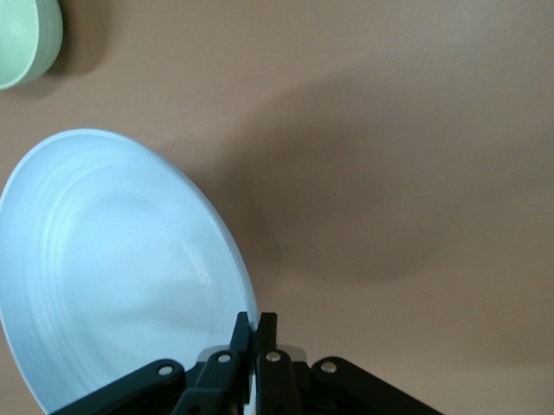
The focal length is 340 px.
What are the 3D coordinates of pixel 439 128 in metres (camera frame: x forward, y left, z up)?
(0.282, -0.136, 0.068)

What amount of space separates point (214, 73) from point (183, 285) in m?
0.206

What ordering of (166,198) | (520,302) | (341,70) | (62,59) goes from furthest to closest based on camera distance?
1. (62,59)
2. (520,302)
3. (341,70)
4. (166,198)

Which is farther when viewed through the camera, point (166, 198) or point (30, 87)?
point (30, 87)

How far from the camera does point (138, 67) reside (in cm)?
32.4

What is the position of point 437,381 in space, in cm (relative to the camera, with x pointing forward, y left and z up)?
(35.0, -16.7, -18.3)

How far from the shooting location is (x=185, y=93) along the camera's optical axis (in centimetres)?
32.1

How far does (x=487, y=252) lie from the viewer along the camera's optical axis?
304 mm

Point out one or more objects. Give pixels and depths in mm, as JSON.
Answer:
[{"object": "blue plate", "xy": [112, 268], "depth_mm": 213}]

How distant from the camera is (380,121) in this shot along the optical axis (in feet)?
0.955

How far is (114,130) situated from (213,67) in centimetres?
12.9

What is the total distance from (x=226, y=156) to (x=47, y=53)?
187mm

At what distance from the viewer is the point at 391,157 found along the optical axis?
298 millimetres

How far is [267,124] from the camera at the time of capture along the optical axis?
1.027 feet

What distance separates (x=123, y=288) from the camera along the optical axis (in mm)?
214

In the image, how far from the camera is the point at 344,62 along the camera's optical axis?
283 millimetres

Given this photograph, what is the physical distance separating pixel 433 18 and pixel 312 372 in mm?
274

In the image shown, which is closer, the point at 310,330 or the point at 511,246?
the point at 511,246
